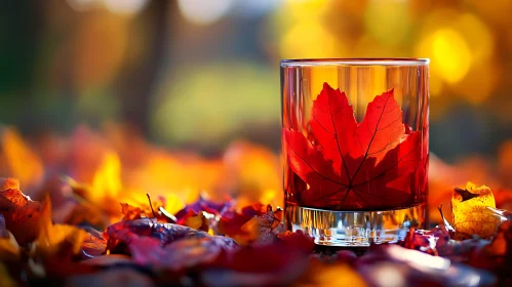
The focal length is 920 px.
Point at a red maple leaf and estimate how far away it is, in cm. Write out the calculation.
Location: (354, 154)
Opposite edges: (285, 146), (419, 161)
Span in pixels = √((419 - 285)² + (161 - 146)²) = 135 px
Real span ≈ 7.3 cm
Distance = focal length · real span / span in pixels = 920 · 7.3 / 135 = 49.7 cm
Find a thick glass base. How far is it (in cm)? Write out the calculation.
Location: (354, 224)
Opposite edges: (286, 224), (425, 224)
Span in pixels = 425 - 286 = 139 px
Real span ≈ 7.7 cm
Distance = focal length · real span / span in pixels = 920 · 7.7 / 139 = 51.0 cm
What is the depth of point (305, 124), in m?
0.519
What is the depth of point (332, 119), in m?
0.497
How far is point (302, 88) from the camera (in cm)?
52.0
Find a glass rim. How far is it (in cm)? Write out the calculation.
Location: (356, 62)
Opposite edges: (281, 63), (429, 60)
Span in pixels = √((429 - 281)² + (63 - 60)²) = 148 px
Real span ≈ 8.2 cm
Distance = focal length · real span / span in pixels = 920 · 8.2 / 148 = 51.0 cm
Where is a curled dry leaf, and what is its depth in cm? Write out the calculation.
Location: (153, 231)
Opposite edges: (104, 234), (230, 238)
Span in pixels = √((230 - 104)² + (238 - 234)²) = 126 px
Real span ≈ 6.7 cm
Distance = focal length · real span / span in pixels = 920 · 6.7 / 126 = 48.9 cm
